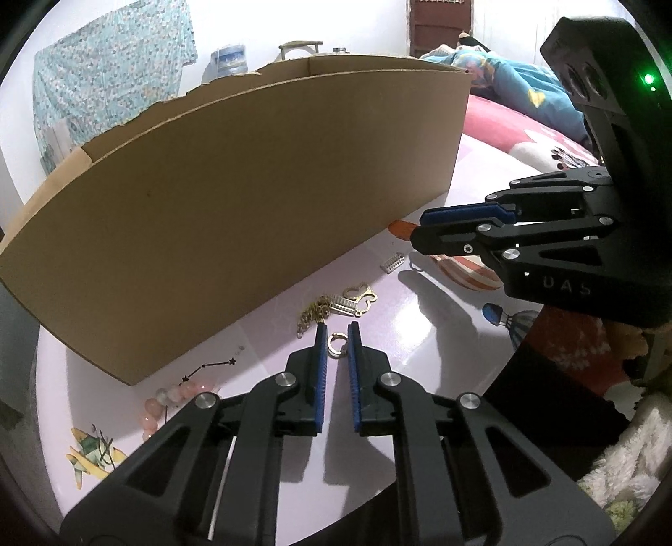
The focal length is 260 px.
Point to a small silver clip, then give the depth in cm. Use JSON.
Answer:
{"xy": [391, 263], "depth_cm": 16.4}

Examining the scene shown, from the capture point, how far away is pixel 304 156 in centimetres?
10.1

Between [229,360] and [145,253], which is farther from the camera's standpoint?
[229,360]

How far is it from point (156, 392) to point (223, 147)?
134mm

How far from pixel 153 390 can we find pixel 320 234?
0.446ft

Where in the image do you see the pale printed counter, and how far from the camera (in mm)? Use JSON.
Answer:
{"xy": [441, 336], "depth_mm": 129}

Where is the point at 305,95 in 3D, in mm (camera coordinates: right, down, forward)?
(-12, -65, 81)

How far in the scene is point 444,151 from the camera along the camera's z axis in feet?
0.561

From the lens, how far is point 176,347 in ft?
0.387

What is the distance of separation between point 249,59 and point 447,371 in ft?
7.315

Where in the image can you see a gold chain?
(313, 313)

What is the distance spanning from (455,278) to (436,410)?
0.340 feet

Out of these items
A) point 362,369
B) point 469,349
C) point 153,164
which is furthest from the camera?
point 469,349

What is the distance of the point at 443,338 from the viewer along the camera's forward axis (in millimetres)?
128

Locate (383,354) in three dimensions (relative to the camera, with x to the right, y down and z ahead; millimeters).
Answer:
(18, 34, 95)

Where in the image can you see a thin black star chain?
(232,362)

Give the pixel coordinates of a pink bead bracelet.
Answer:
(167, 403)

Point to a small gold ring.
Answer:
[336, 344]

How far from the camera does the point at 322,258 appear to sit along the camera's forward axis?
157 millimetres

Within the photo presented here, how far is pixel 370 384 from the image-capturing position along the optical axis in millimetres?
79

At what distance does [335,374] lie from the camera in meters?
0.119

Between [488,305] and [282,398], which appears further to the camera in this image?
[488,305]

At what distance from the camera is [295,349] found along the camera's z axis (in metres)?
0.129
